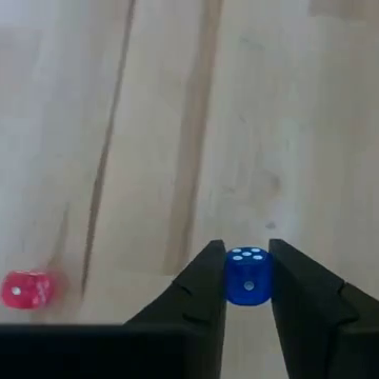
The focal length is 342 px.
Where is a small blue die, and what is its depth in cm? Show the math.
Position in the image: (246, 276)
Opposite edges: (248, 306), (250, 247)
Span in the image = sqrt((250 - 248)**2 + (306 - 247)**2) = 59 px
Real span ~ 1.7 cm
Depth = focal length * real span / span in the image = 342 * 1.7 / 59 = 9.9 cm
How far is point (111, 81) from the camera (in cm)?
16.4
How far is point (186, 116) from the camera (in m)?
0.16
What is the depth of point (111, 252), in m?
0.15
